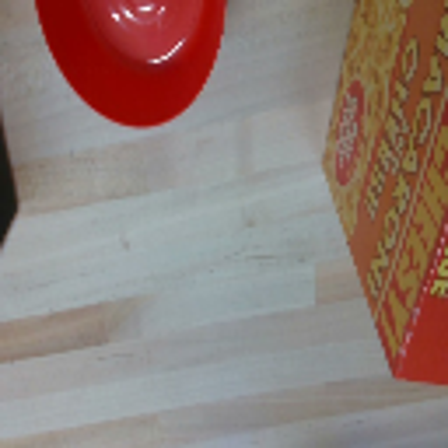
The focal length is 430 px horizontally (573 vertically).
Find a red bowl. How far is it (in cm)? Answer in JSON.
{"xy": [131, 78], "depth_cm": 28.5}
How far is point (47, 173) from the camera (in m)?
0.33
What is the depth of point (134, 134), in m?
0.32
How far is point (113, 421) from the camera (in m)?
0.43
